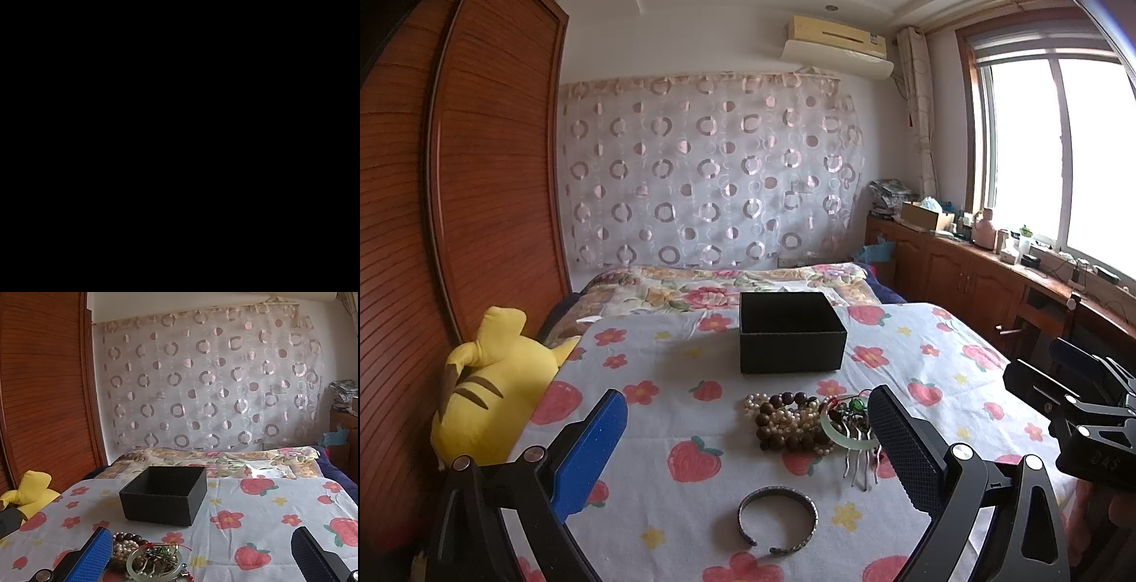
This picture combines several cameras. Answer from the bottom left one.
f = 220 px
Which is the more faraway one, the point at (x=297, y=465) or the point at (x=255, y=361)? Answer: the point at (x=255, y=361)
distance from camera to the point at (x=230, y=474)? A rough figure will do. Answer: approximately 4 feet
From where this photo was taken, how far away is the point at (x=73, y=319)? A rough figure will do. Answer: approximately 4 feet
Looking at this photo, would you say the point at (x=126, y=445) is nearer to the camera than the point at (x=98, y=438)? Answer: no
